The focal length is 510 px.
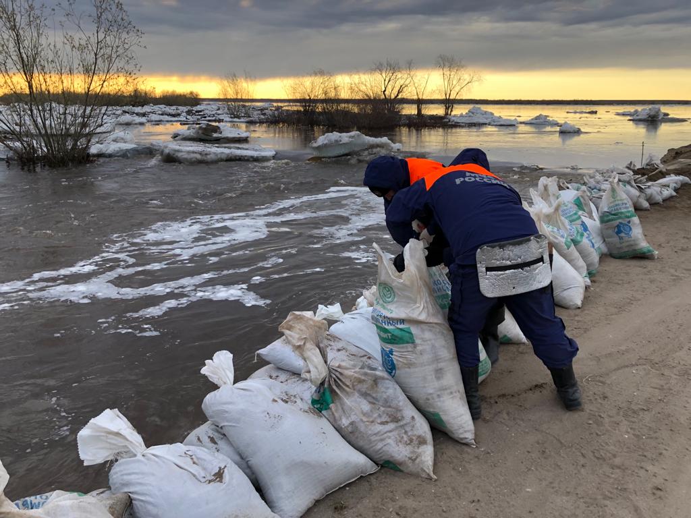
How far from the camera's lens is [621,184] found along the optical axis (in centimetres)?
636

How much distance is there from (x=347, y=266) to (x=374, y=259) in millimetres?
382

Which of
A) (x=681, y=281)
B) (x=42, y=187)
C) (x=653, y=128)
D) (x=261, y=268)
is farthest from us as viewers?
(x=653, y=128)

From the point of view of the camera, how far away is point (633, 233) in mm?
4652

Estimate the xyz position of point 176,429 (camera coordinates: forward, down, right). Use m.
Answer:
(2.64, 0.88, -0.87)

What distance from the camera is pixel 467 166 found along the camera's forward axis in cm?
254

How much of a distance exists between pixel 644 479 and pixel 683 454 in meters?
0.26

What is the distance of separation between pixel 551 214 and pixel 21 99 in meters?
12.4

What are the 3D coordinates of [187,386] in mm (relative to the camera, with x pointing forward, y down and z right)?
(3031, 753, -932)

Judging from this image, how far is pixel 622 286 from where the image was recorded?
160 inches

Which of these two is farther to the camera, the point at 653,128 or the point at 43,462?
the point at 653,128

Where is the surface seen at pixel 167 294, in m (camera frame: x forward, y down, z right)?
(4.50, 0.31, -1.55)

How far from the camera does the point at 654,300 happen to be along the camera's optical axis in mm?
3762

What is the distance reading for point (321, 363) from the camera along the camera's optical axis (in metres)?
2.08

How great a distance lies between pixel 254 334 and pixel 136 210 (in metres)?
5.52

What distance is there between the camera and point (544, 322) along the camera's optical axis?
2297 mm

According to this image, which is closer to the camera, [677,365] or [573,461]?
[573,461]

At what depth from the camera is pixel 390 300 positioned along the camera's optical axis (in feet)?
7.53

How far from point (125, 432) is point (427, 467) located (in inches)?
45.7

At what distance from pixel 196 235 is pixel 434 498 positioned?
17.5ft

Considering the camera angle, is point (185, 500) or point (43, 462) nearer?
point (185, 500)

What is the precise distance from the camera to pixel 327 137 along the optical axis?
52.7 ft

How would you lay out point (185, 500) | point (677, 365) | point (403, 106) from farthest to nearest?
point (403, 106)
point (677, 365)
point (185, 500)
